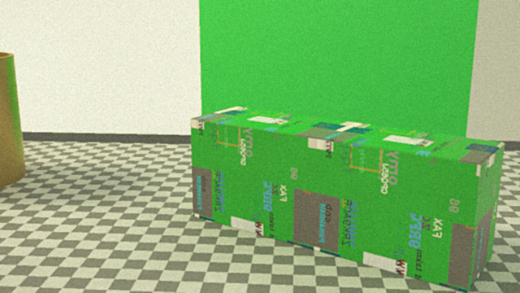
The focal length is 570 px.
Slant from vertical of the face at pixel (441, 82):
0 deg
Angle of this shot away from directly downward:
75 deg
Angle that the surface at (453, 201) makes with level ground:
90 deg
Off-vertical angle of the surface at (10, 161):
0 deg
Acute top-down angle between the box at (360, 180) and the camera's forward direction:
55 deg
